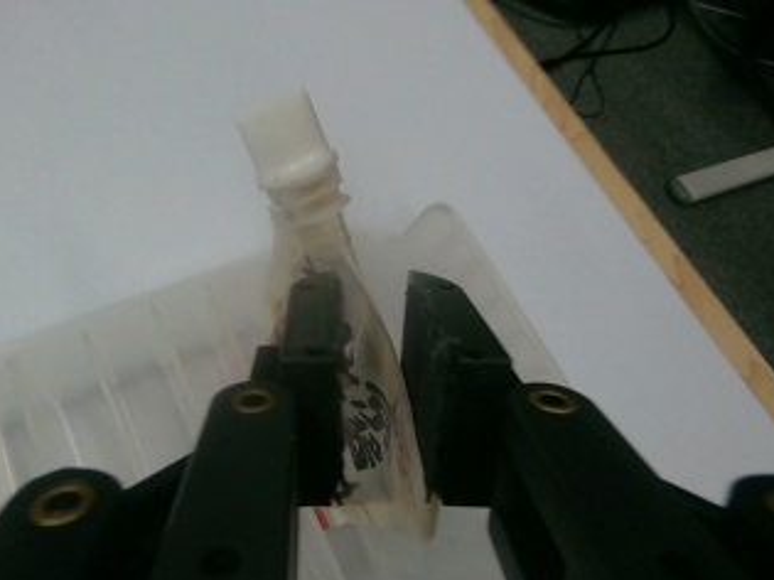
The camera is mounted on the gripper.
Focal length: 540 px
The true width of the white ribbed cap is 1.6cm.
